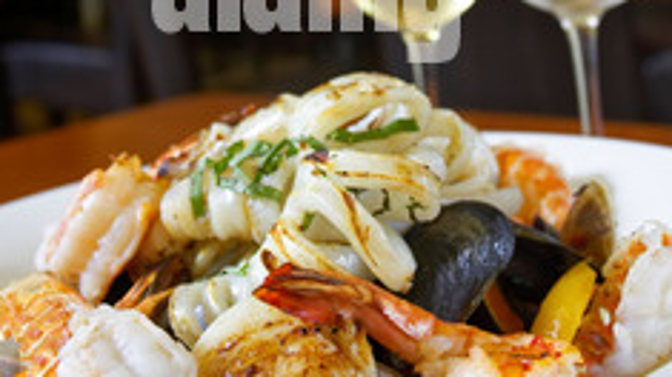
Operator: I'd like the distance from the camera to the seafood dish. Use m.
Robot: 0.610 meters.
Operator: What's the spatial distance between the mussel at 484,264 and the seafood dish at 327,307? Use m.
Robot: 0.058 meters.
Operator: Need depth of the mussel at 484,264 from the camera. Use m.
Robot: 0.639 meters.
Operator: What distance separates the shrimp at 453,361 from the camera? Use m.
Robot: 0.617 meters.
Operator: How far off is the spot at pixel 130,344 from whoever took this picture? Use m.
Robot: 0.592 meters.
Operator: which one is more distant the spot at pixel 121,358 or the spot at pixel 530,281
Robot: The spot at pixel 530,281.
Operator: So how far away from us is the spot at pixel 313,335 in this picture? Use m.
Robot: 0.613 meters.
